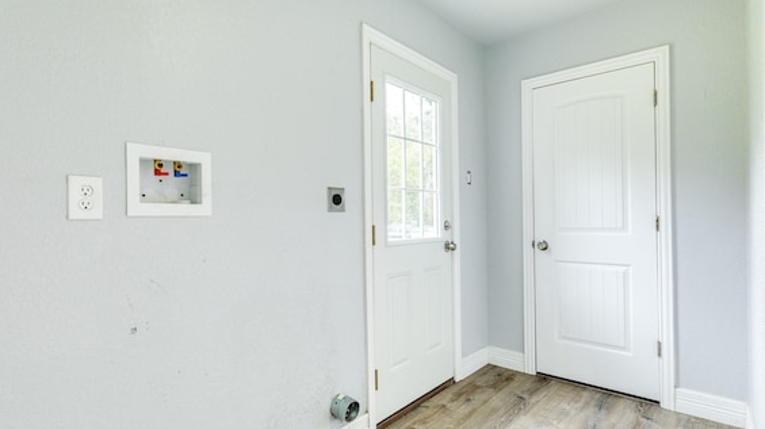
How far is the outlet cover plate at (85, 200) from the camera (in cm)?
115.7
